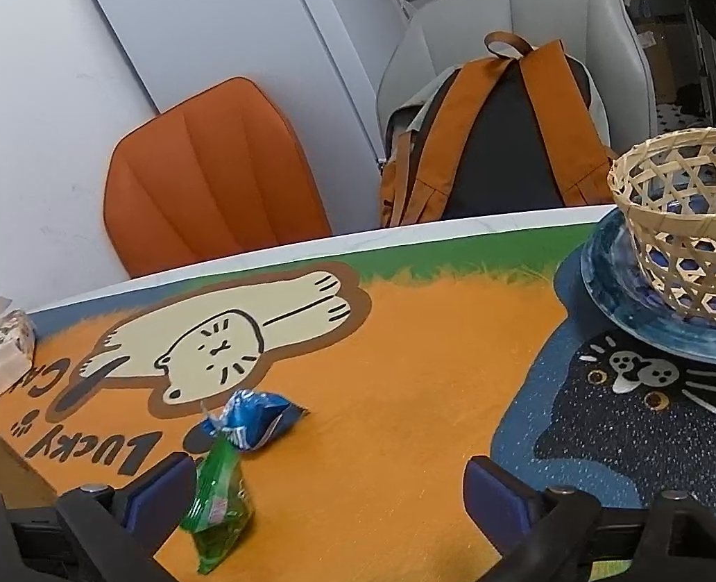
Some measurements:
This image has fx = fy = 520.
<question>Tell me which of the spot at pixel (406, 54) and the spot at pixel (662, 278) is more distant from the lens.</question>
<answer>the spot at pixel (406, 54)</answer>
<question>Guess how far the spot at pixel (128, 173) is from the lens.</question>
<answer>approximately 1052 millimeters</answer>
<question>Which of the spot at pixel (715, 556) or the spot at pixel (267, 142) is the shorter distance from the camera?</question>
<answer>the spot at pixel (715, 556)</answer>
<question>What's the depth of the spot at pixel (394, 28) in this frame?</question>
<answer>approximately 1190 millimeters</answer>
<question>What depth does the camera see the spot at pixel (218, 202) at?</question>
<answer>approximately 1093 millimeters</answer>
